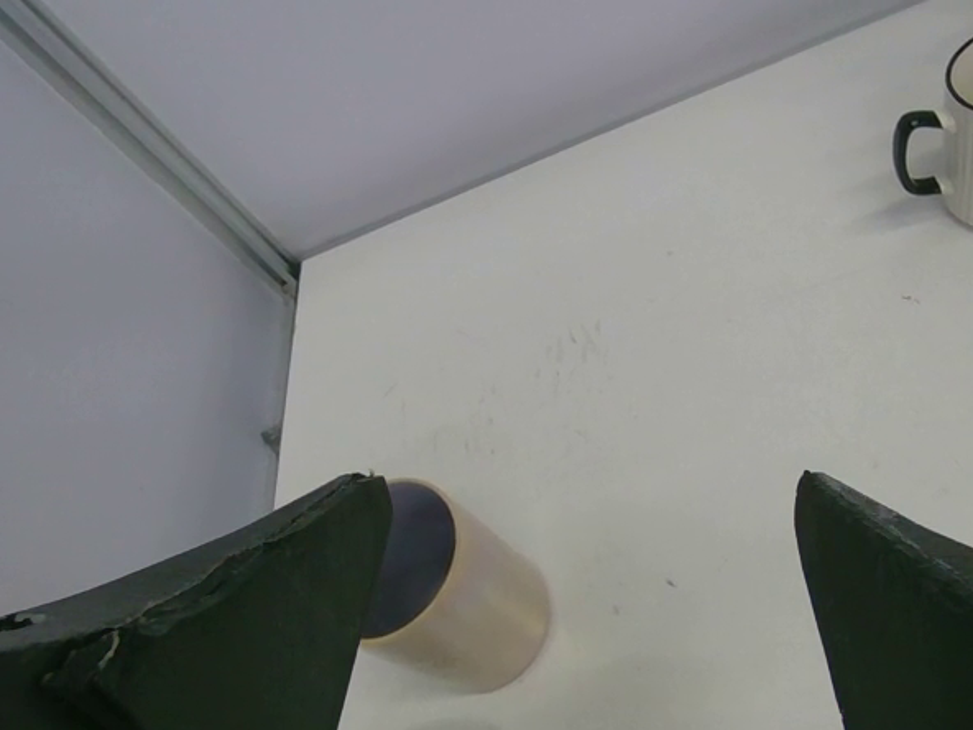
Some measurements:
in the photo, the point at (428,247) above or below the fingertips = above
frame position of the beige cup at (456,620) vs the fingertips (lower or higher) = lower
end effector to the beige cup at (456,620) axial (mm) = 60
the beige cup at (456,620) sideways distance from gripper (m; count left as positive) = 0.07
